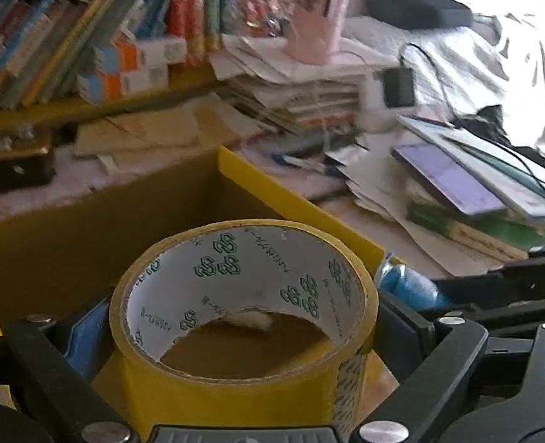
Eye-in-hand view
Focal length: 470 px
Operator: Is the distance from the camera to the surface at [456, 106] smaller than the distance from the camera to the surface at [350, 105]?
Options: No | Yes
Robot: No
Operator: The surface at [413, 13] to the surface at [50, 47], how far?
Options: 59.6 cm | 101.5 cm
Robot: 101.5 cm
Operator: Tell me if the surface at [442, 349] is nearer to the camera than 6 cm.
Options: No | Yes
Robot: No
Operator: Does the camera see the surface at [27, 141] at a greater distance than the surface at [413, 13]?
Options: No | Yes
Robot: No
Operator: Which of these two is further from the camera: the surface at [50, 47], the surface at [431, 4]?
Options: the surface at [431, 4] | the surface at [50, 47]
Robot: the surface at [431, 4]
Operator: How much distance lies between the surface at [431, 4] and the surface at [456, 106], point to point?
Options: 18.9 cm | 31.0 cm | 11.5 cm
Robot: 31.0 cm
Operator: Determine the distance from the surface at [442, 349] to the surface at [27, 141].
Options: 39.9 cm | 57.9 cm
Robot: 57.9 cm
